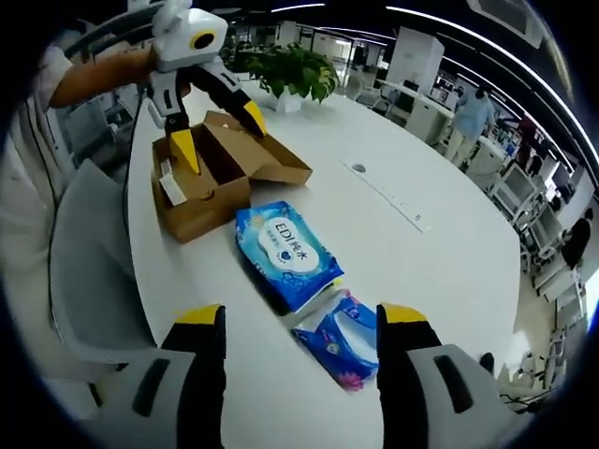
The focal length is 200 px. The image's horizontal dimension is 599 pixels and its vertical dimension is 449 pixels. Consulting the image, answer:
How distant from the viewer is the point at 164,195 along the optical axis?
1.004 feet

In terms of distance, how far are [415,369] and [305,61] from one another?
81.3 cm

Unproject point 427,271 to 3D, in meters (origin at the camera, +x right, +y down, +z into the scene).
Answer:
(0.263, 0.106, 0.340)

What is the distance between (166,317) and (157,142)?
0.41 meters

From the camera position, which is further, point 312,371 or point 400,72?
point 400,72

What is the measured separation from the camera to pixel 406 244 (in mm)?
378

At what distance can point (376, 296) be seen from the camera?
30.1 centimetres

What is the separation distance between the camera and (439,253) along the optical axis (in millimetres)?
373

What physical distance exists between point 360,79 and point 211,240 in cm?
544.5

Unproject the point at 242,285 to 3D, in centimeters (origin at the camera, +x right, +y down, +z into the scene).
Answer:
(-9.0, 10.2, 28.8)

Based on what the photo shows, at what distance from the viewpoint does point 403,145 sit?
703mm

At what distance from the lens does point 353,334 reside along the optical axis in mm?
209

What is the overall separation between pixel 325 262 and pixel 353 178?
0.29 m

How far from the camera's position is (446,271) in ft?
1.12

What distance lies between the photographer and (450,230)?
42.6 cm

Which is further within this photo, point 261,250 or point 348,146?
point 348,146

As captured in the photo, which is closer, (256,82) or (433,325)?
(433,325)

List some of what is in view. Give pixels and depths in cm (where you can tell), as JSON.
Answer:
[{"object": "opened shoe box", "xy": [202, 179]}, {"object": "tissue pack", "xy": [341, 346], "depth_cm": 19.9}]
